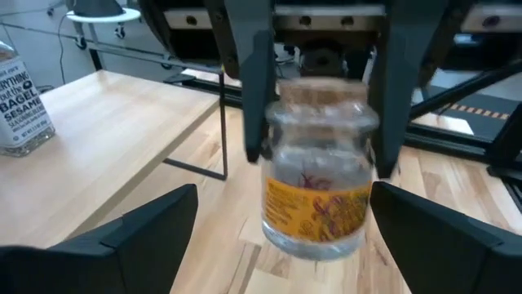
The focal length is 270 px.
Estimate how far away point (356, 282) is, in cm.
30.8
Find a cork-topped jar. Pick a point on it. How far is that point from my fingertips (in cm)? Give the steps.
Where the fingertips would meet: at (287, 196), depth ≈ 11.0 cm
Cork-topped jar: at (321, 118), depth ≈ 7.7 cm
Ahead = object depth - fingertip depth = 7.7 - 11.0 = -3.3 cm
Right of the fingertips ≈ 0.7 cm
Down from the fingertips ≈ -2.8 cm
Straight-line distance = √(ahead² + right² + down²) = √((-3.3)² + 0.7² + (-2.8)²) = 4.4 cm
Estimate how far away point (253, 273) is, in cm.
30.8
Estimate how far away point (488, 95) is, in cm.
255.7
